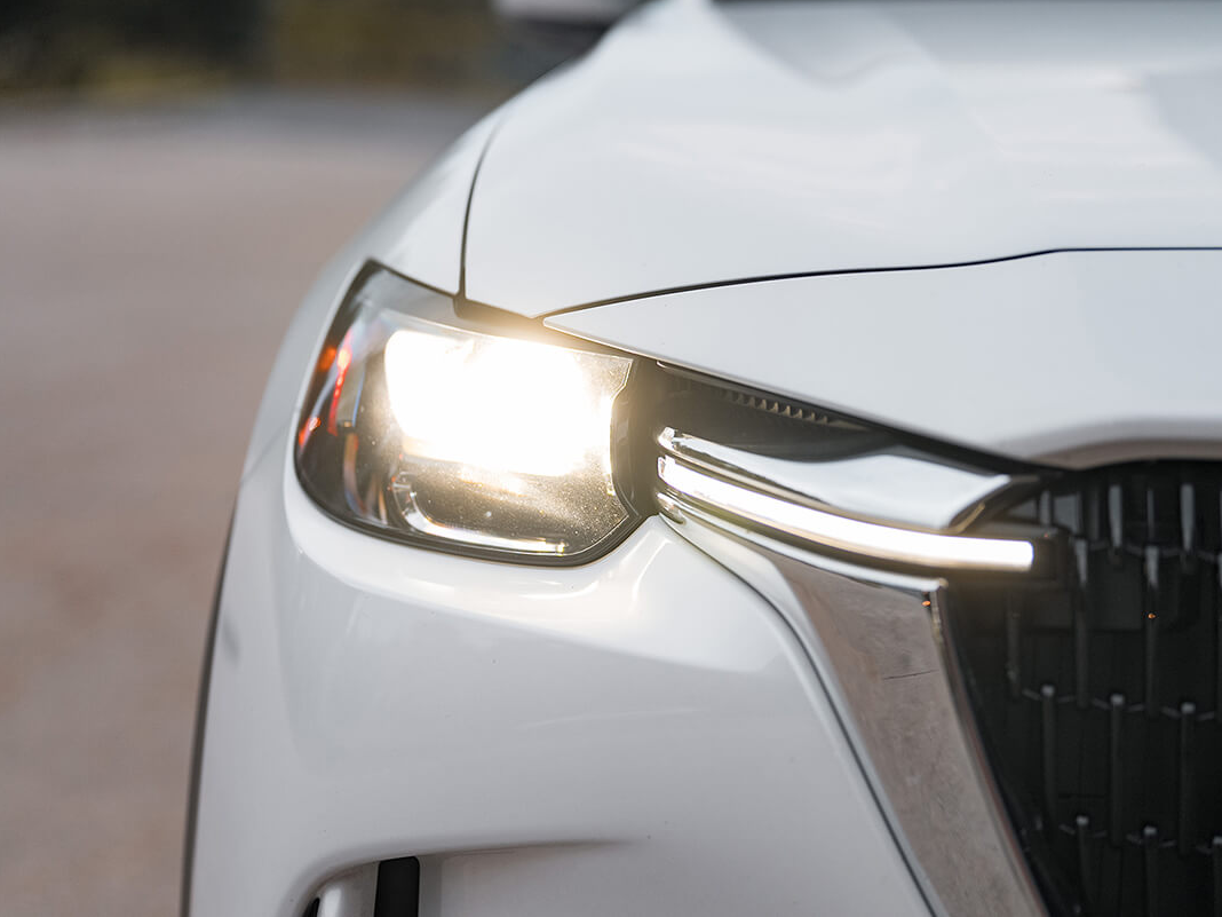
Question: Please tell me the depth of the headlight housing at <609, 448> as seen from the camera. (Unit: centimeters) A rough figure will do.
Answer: 163 centimeters

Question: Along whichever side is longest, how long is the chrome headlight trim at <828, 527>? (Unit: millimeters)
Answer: 280 millimeters

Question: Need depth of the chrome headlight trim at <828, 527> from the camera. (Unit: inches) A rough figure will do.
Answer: 60 inches

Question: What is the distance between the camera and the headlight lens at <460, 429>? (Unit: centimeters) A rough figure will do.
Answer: 167 centimeters

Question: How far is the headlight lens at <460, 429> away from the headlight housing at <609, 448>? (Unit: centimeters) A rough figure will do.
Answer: 13 centimeters

